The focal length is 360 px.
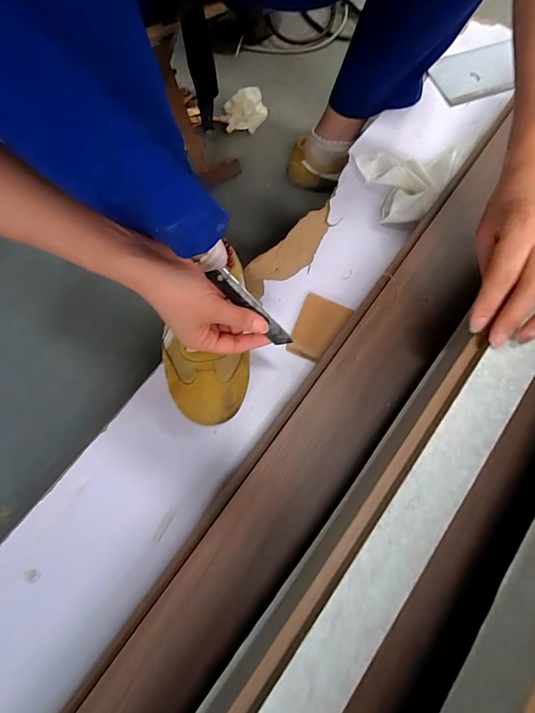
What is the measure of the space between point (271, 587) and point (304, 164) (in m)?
0.651

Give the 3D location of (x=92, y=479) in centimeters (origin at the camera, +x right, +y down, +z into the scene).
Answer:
(-19.4, 13.4, 39.9)

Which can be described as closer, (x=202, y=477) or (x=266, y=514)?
(x=266, y=514)

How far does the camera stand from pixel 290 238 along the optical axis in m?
0.485

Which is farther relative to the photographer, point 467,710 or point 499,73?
point 499,73

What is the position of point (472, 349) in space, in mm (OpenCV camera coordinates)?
(169, -8, 301)

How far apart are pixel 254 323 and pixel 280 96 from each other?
27.86 inches

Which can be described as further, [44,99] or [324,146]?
[324,146]

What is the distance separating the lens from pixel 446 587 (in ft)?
0.819

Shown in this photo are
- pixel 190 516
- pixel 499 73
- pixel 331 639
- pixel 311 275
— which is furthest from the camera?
pixel 499 73

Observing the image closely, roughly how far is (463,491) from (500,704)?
10.9 centimetres

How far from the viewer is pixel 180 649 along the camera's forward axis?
30.7 cm

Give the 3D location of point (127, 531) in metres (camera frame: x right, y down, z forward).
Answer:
(-0.151, 0.184, 0.392)

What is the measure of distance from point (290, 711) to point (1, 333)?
72.4 centimetres

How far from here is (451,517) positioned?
26.0 cm

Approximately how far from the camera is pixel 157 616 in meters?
0.307

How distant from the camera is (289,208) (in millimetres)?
689

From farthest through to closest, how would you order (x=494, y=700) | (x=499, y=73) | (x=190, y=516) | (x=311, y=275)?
(x=499, y=73)
(x=311, y=275)
(x=190, y=516)
(x=494, y=700)

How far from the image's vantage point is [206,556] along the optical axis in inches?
12.53

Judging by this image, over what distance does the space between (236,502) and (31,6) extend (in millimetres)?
367

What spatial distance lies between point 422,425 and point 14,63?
0.353 metres

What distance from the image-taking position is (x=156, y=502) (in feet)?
1.325

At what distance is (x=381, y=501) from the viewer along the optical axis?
0.875ft
